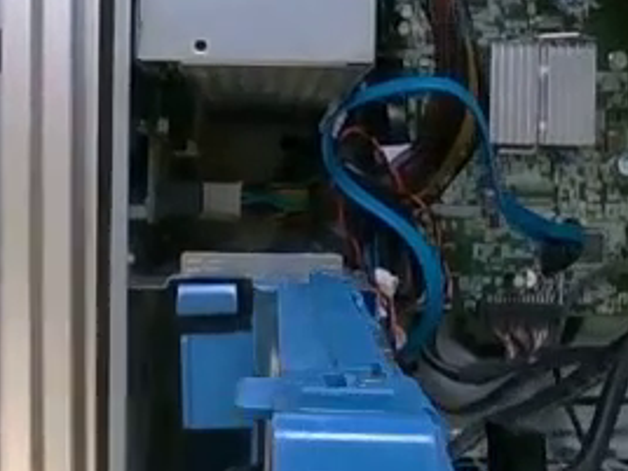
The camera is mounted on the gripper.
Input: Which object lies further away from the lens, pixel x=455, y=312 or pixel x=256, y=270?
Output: pixel x=455, y=312
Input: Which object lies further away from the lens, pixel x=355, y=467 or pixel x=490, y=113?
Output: pixel x=490, y=113
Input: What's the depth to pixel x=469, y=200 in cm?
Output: 39.3 cm
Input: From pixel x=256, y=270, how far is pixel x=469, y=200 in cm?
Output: 16.3 cm
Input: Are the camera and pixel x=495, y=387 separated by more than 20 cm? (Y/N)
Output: Y
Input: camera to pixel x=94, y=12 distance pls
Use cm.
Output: 40.0 cm
